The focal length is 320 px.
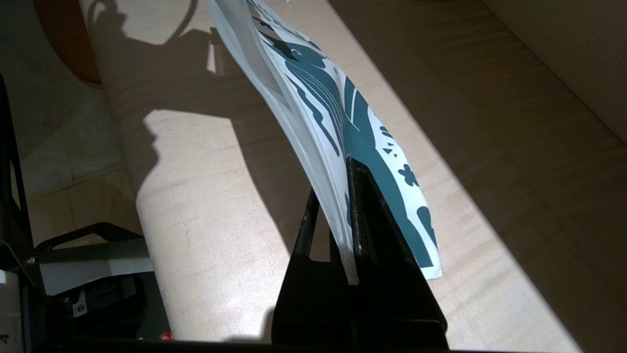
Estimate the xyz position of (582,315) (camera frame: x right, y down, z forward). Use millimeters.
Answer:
(167, 85, 193)

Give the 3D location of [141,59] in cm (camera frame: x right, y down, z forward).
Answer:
(-13.9, -9.5, 25.3)

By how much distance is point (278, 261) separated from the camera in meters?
0.19

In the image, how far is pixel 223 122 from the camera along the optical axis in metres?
0.23

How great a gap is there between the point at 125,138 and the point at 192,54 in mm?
87

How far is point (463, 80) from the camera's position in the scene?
27.0 cm

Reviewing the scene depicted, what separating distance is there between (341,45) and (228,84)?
10.6 centimetres

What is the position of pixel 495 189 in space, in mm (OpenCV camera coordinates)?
(131, 8, 226)

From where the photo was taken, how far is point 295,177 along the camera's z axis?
8.60 inches

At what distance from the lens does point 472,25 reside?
0.30 m

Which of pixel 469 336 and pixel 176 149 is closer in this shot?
pixel 469 336

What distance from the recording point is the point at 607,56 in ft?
0.77

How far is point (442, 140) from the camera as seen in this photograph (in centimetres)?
24.1

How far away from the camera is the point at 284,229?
20.3 cm

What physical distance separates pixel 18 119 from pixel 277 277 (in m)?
1.27

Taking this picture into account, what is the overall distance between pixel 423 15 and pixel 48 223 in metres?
1.05

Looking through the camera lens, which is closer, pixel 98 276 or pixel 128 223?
pixel 98 276

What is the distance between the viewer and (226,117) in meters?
0.23

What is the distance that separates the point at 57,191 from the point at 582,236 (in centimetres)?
116.0

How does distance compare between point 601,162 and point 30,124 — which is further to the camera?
point 30,124

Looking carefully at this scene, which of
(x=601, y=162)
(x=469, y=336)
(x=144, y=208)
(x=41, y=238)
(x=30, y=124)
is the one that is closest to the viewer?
(x=469, y=336)

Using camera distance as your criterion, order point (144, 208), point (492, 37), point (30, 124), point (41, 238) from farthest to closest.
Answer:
point (30, 124)
point (41, 238)
point (492, 37)
point (144, 208)

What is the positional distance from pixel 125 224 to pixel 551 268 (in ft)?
3.15
